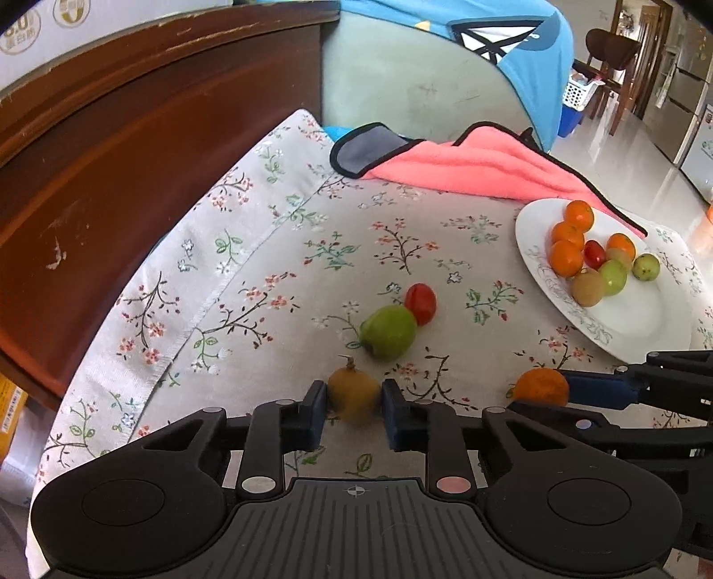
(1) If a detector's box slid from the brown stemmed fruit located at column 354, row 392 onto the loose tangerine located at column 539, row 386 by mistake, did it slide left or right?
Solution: Right
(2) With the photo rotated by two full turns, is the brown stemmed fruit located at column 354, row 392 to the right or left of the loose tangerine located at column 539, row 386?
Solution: Left
